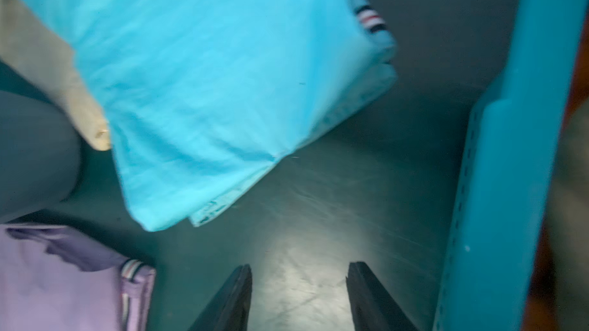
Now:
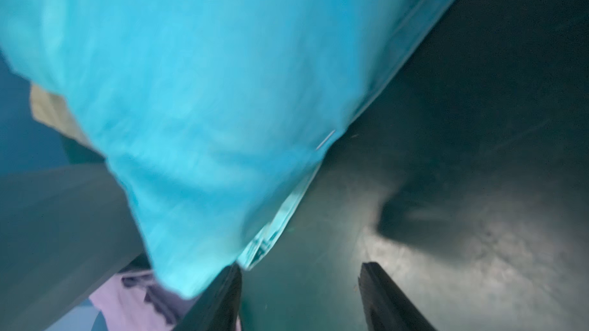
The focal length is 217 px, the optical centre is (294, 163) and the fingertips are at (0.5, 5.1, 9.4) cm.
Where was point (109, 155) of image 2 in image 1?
[113, 107]
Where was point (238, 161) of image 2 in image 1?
[227, 148]
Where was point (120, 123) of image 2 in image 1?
[135, 89]
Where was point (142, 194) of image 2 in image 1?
[139, 145]
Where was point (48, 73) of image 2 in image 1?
[62, 24]
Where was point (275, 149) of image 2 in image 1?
[253, 149]
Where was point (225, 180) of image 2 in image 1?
[213, 156]
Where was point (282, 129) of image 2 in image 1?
[258, 140]
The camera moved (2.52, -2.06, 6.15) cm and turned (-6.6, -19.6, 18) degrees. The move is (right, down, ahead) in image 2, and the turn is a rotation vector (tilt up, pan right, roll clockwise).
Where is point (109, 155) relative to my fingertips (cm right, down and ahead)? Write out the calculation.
Same point in image 1: (113, 107)
Lens distortion: small
With the camera's turn undone = (113, 107) rotated by (6.6, 19.6, -18) degrees = (201, 132)
Shift in x = 201 - 109 = 92 px
Pixels from centre = 201 - 294 = -93 px
Depth = (focal length * move right - pixels from centre * move ahead) / shift = (217 * 2.52 - (-93) * 6.15) / 92 = (546.84 - (-571.95)) / 92 = 1118.79 / 92 = 12.2 cm
Right of the camera = (x - centre x) * depth / focal length = (109 - 294) * 12.2 / 217 = -10.4 cm
Down from the camera = (y - centre y) * depth / focal length = (155 - 163) * 12.2 / 217 = -0.4 cm
From the fingertips = (right, down, depth) - fingertips = (-10.4, -0.4, 12.2) - (0.5, 5.1, 9.4) = (-10.9, -5.5, 2.8) cm
If I closed now, would that point be between the fingertips? no
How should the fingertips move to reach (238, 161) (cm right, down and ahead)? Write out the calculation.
Same point in image 1: (227, 148)
Lens distortion: small
With the camera's turn undone = (227, 148) rotated by (6.6, 19.6, -18) degrees = (297, 133)
Shift in x = 297 - 238 = 59 px
Pixels from centre = 297 - 294 = 3 px
Depth = (focal length * move right - pixels from centre * move ahead) / shift = (217 * 2.52 - 3 * 6.15) / 59 = (546.84 - 18.45) / 59 = 528.39 / 59 = 9.0 cm
Right of the camera = (x - centre x) * depth / focal length = (238 - 294) * 9.0 / 217 = -2.3 cm
Down from the camera = (y - centre y) * depth / focal length = (161 - 163) * 9.0 / 217 = -0.1 cm
From the fingertips = (right, down, depth) - fingertips = (-2.3, -0.1, 9.0) - (0.5, 5.1, 9.4) = (-2.8, -5.2, -0.4) cm
If I closed now, would that point be between the fingertips? no
